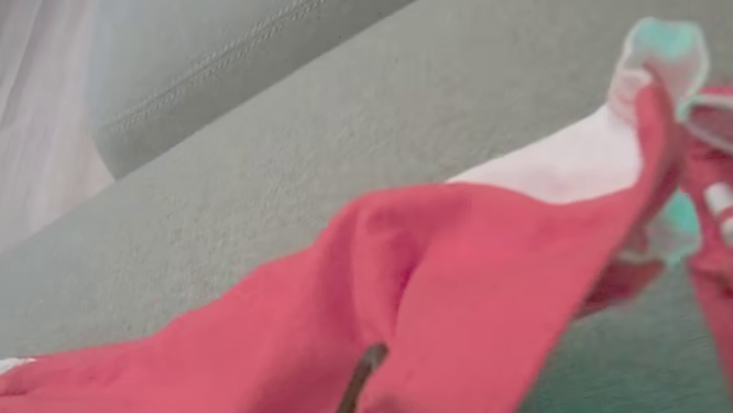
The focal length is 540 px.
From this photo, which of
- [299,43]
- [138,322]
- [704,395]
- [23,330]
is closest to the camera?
[704,395]

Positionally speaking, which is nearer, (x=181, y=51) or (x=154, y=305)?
(x=154, y=305)

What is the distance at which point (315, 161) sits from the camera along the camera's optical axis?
25.5 centimetres

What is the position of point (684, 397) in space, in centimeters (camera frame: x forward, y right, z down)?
(12.8, 8.2, 4.8)

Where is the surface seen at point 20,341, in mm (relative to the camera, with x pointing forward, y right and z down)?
(303, -194, 75)

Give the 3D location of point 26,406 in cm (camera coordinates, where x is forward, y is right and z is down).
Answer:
(20.9, -13.5, 7.8)

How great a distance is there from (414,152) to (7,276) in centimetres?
30.4

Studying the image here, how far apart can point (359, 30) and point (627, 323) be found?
1.109 feet

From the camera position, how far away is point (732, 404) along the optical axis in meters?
0.12

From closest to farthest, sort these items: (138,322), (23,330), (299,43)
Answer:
1. (138,322)
2. (23,330)
3. (299,43)

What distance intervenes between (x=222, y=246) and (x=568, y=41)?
167mm

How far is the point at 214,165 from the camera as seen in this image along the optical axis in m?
0.30

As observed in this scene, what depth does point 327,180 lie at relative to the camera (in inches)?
9.47

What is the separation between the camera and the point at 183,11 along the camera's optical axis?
48.8cm

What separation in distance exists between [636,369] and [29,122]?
1.78m

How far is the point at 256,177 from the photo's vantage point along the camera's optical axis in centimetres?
27.0

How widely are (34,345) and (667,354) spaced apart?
305 millimetres

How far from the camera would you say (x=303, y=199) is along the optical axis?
0.24 meters

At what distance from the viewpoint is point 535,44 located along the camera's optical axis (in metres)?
0.23

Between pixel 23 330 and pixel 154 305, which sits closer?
pixel 154 305

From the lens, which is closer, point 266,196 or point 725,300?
point 725,300

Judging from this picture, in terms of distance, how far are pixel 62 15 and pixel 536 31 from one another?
201.7 cm

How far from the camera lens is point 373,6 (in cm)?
42.5
